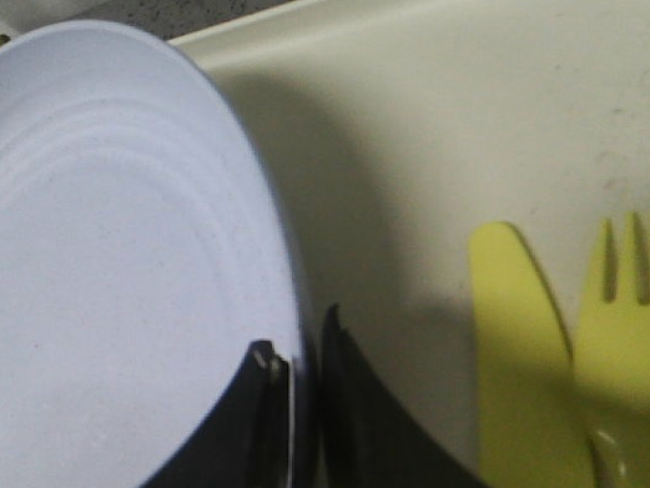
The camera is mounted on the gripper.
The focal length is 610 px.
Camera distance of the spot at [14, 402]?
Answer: ~19.0 cm.
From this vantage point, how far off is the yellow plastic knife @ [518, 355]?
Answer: ~13.5 cm.
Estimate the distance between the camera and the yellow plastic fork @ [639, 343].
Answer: ~12.1 cm.
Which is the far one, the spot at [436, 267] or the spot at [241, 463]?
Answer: The spot at [436, 267].
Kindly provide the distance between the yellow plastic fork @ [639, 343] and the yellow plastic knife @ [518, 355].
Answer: ~2.3 cm.
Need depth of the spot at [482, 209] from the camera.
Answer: ~15.6 cm.
